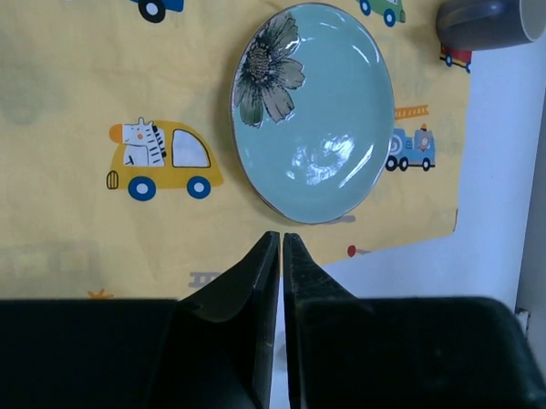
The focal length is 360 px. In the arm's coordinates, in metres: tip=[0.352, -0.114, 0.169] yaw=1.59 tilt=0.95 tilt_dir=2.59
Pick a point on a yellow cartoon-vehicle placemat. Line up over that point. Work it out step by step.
Yellow cartoon-vehicle placemat: at (128, 199)
Going straight down, the gripper lands at: (166, 200)
Offset right in the image ~ -0.027 m
Offset up in the image ~ 0.003 m
Image right, in the arm's axes = (cos(yaw), sin(yaw)) = (cos(1.59), sin(1.59)) = (-0.019, 1.000)
Image up, in the arm's axes = (-sin(yaw), cos(yaw)) = (-1.000, -0.019)
Move = offset right * image right + offset up * image up = -0.027 * (-0.019, 1.000) + 0.003 * (-1.000, -0.019) = (-0.002, -0.027) m
New position = tip + move = (0.352, -0.114) + (-0.002, -0.027) = (0.350, -0.141) m
Length of the move = sqrt((-0.002)**2 + (-0.027)**2) = 0.027 m
Lined up already (within 0.02 m)? 0.027 >= 0.02, so no
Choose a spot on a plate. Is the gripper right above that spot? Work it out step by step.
Plate: at (313, 106)
Going straight down, the gripper lands at: (166, 200)
Offset right in the image ~ 0.140 m
Offset up in the image ~ 0.078 m
Image right, in the arm's axes = (cos(yaw), sin(yaw)) = (cos(1.59), sin(1.59)) = (-0.019, 1.000)
Image up, in the arm's axes = (-sin(yaw), cos(yaw)) = (-1.000, -0.019)
Move = offset right * image right + offset up * image up = 0.140 * (-0.019, 1.000) + 0.078 * (-1.000, -0.019) = (-0.081, 0.139) m
New position = tip + move = (0.352, -0.114) + (-0.081, 0.139) = (0.271, 0.025) m
Length of the move = sqrt((-0.081)**2 + 0.139**2) = 0.161 m
Lined up (within 0.02 m)? 0.161 >= 0.02, so no
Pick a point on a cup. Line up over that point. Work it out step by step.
Cup: at (501, 12)
Going straight down, the gripper lands at: (166, 200)
Offset right in the image ~ 0.329 m
Offset up in the image ~ 0.180 m
Image right, in the arm's axes = (cos(yaw), sin(yaw)) = (cos(1.59), sin(1.59)) = (-0.019, 1.000)
Image up, in the arm's axes = (-sin(yaw), cos(yaw)) = (-1.000, -0.019)
Move = offset right * image right + offset up * image up = 0.329 * (-0.019, 1.000) + 0.180 * (-1.000, -0.019) = (-0.186, 0.326) m
New position = tip + move = (0.352, -0.114) + (-0.186, 0.326) = (0.166, 0.212) m
Length of the move = sqrt((-0.186)**2 + 0.326**2) = 0.375 m
Lined up already (within 0.02 m)? 0.375 >= 0.02, so no
